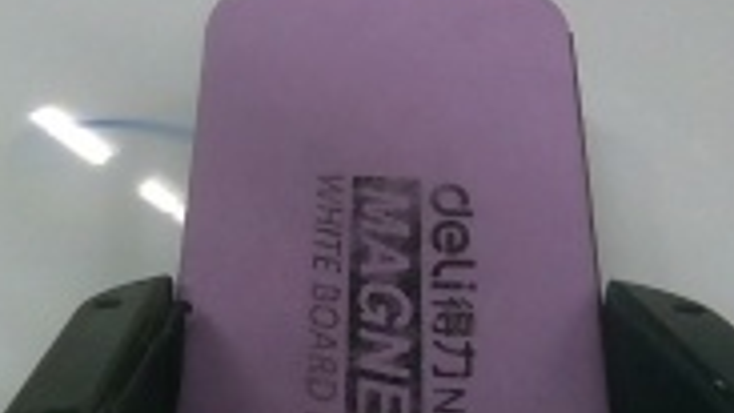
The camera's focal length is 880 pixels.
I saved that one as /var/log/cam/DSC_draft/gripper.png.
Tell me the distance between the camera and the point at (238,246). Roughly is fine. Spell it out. Nine centimetres.
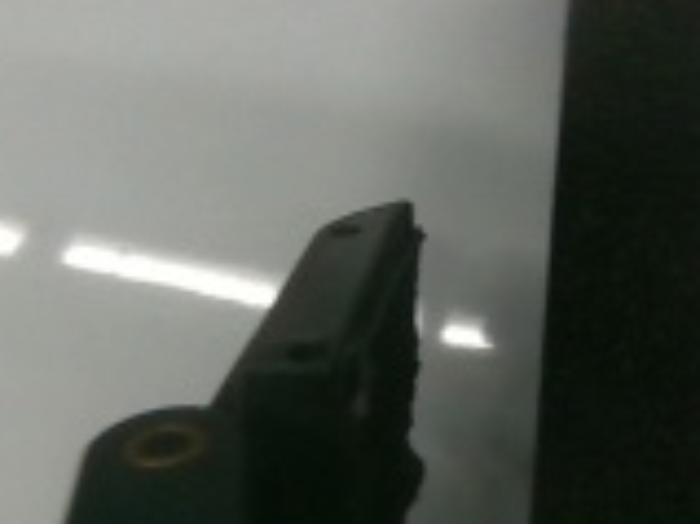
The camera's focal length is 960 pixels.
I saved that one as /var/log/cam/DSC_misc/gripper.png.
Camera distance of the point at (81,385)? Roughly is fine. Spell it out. Thirteen centimetres.
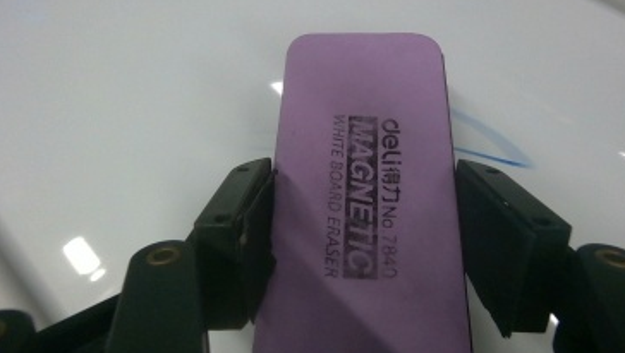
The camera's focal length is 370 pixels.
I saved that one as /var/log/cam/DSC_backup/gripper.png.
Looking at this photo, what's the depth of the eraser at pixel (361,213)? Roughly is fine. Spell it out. Eight centimetres.
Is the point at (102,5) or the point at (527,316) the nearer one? The point at (527,316).
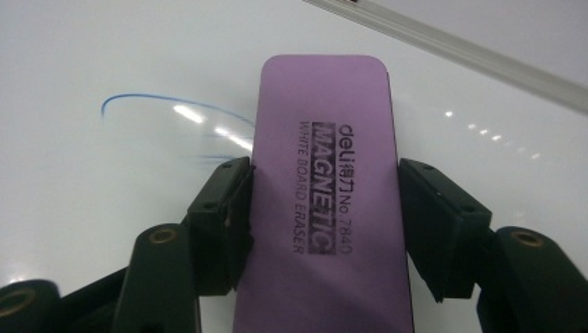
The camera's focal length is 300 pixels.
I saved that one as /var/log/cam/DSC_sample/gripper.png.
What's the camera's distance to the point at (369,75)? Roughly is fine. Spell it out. Ten centimetres.
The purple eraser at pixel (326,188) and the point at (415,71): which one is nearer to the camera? The purple eraser at pixel (326,188).
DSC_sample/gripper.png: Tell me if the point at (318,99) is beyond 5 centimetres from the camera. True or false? True.
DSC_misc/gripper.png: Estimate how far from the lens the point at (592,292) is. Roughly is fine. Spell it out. Seven centimetres.
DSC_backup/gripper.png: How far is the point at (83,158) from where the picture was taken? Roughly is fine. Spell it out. Fourteen centimetres.
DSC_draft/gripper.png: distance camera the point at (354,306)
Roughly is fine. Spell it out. Nine centimetres.
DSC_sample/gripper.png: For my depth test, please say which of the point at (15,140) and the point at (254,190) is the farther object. The point at (15,140).
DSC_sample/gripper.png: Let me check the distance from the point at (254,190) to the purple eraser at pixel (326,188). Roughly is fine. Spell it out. Two centimetres.
